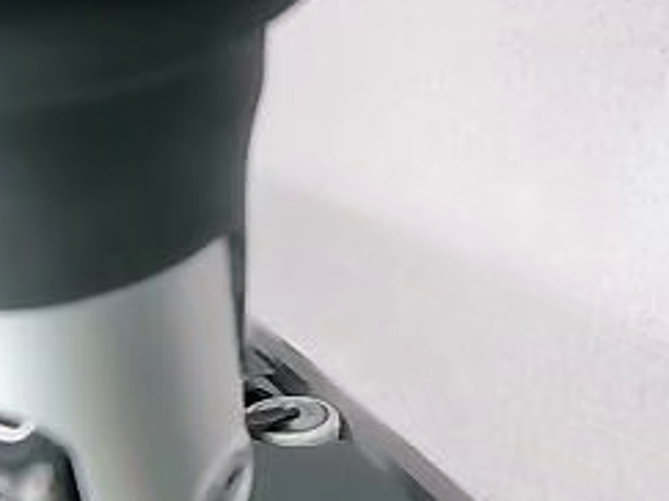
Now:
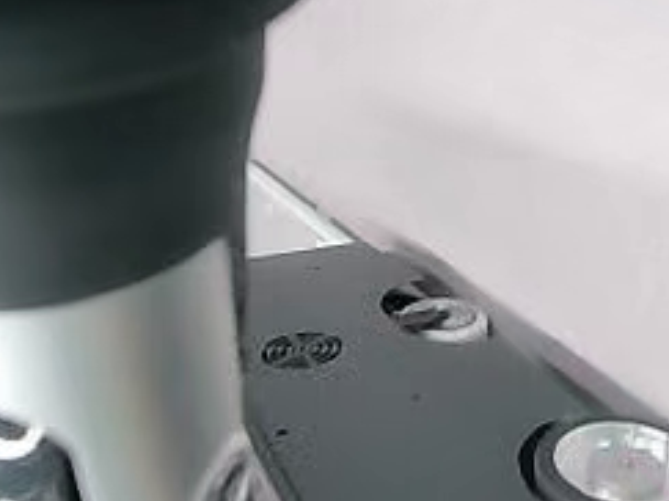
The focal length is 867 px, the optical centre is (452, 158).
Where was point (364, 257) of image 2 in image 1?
hidden
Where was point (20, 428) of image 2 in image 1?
on the gripper
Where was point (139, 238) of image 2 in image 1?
on the gripper
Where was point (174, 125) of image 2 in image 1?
on the gripper
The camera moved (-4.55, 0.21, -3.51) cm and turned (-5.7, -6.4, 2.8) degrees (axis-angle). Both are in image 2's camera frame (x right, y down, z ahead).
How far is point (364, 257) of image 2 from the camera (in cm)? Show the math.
Match in image 1: hidden, so can't triangulate
Depth by eye: about 134.8 cm
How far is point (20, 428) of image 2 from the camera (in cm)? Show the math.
Match in image 1: it moves with the camera, so can't triangulate
Depth by eye: about 6.6 cm
